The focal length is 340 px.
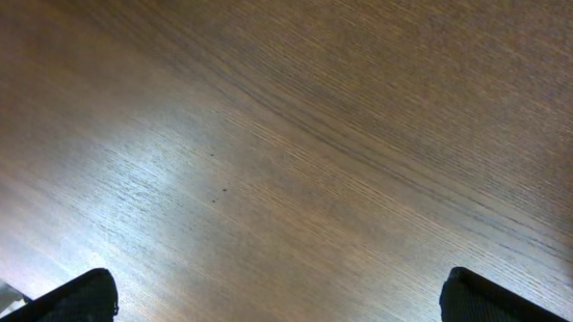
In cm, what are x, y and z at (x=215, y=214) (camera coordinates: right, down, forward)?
(-6.5, 4.9, 30.8)

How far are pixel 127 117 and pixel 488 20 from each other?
0.29 metres

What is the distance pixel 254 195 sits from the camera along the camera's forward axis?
290 mm

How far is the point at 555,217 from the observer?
228mm

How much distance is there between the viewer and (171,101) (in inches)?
11.13

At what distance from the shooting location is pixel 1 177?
37.6cm

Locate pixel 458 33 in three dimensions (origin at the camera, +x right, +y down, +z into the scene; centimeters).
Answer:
(10.7, -7.9, 21.0)

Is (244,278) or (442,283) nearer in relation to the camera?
(442,283)

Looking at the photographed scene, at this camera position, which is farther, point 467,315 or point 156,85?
point 156,85

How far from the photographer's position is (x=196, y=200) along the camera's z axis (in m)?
0.31

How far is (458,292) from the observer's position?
0.284ft

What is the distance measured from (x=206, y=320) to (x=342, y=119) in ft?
0.86

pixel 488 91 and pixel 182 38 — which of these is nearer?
pixel 488 91

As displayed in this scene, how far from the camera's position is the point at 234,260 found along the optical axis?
32.0 centimetres

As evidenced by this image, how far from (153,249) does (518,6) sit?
0.36m

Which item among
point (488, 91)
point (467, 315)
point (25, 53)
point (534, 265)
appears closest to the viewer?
point (467, 315)

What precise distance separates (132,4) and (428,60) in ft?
0.74

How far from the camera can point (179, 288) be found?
1.163 feet

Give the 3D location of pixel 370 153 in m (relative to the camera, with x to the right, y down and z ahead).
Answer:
(0.062, -0.006, 0.250)

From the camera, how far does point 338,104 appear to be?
0.24 m

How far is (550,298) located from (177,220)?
0.31 metres

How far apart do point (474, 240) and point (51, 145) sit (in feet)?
1.30

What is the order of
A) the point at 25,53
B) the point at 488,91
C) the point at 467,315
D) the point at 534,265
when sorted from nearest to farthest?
the point at 467,315, the point at 488,91, the point at 534,265, the point at 25,53
